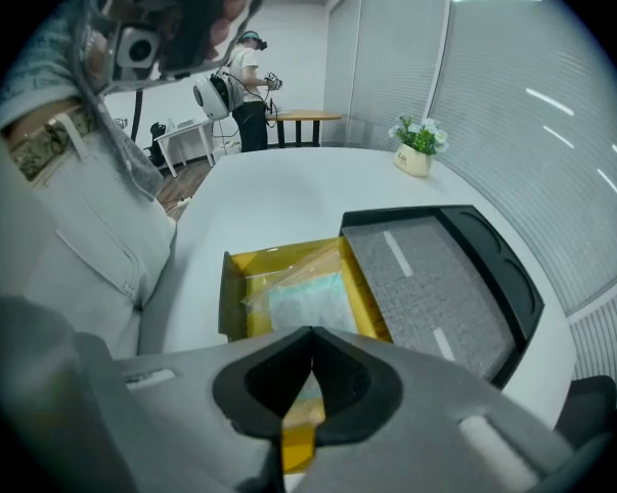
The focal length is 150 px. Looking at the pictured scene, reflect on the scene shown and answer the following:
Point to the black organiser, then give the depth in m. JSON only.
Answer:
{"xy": [434, 276], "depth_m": 0.122}

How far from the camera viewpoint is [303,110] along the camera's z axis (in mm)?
1612

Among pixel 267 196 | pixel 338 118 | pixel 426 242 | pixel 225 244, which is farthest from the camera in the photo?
pixel 338 118

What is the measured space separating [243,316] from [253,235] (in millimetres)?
126

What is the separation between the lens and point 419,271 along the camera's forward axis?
0.126 meters

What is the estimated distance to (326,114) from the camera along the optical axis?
1438mm

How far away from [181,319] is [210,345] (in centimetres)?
5.3

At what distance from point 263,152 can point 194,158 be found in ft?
9.577

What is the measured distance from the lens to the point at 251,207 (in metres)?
0.278

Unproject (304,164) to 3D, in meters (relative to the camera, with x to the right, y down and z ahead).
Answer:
(-0.012, -0.234, 0.408)

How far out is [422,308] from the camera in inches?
4.10

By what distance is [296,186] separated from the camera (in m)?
0.325

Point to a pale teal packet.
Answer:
(303, 298)

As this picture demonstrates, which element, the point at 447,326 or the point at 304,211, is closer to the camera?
the point at 447,326

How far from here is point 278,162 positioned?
41.5 cm

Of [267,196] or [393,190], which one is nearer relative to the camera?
[267,196]

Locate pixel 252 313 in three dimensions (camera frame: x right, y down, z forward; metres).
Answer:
(-0.062, 0.073, 0.156)

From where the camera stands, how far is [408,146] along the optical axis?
15.07 inches

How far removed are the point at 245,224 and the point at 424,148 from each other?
51.2 centimetres
